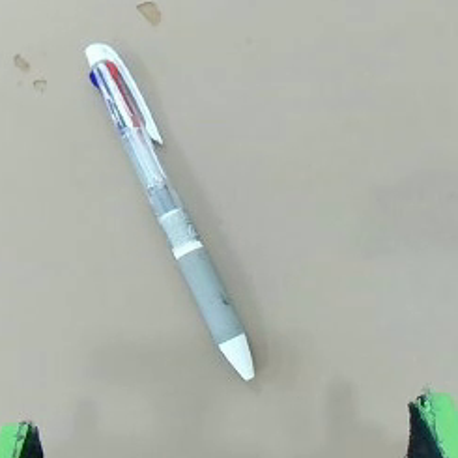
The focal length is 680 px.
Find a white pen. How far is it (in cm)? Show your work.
Pixel: (169, 210)
Opposite edges: (96, 44), (251, 378)
Size in pixels = √((251 - 96)² + (378 - 44)²) = 368 px
Real size ≈ 14.2 cm
Distance = focal length × real size / size in pixels = 680 × 14.2 / 368 = 26.2 cm
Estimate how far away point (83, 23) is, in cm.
27.0
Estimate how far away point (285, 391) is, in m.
0.242
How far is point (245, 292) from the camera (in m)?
0.248
